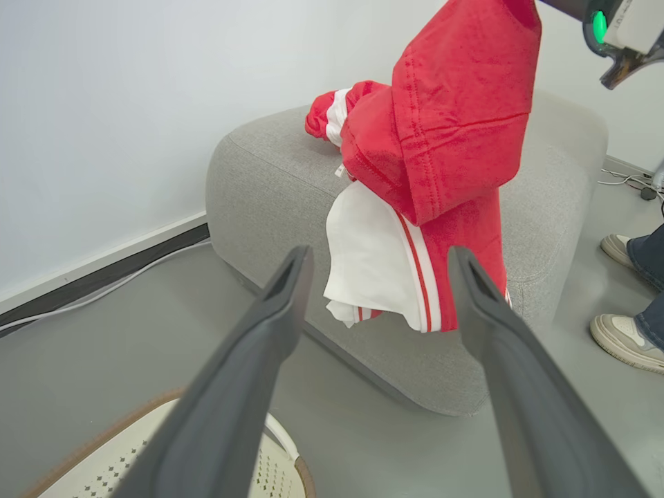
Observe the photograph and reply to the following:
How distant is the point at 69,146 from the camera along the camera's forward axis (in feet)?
1.635

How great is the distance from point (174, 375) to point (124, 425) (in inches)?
7.04

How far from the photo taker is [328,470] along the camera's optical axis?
44.0 centimetres

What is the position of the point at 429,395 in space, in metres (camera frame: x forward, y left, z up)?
(0.402, -0.118, -0.178)

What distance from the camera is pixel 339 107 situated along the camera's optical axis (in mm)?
402

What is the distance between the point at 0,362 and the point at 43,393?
93 millimetres

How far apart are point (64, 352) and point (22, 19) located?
1.451 feet

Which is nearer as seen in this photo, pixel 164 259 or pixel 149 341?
pixel 149 341

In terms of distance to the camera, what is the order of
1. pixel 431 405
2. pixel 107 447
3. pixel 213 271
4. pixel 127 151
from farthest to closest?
1. pixel 213 271
2. pixel 127 151
3. pixel 431 405
4. pixel 107 447

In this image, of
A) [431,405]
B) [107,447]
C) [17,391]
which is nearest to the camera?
[107,447]

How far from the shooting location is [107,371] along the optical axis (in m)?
0.516

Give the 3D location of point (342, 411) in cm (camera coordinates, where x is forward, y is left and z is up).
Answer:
(50.0, -1.5, -23.8)

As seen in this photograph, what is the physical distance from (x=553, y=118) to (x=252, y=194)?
631mm

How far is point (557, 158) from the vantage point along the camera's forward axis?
50.6cm

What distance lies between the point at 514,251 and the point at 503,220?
45mm

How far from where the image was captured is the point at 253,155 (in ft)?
1.560

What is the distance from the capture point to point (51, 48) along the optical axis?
425 mm

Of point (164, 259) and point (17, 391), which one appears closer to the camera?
point (17, 391)

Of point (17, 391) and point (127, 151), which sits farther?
point (127, 151)

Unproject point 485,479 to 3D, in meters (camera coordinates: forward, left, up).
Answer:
(0.428, -0.202, -0.307)

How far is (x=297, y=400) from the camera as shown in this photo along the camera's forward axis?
20.09 inches

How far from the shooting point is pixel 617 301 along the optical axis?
28.78 inches

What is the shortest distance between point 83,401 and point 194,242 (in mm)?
345
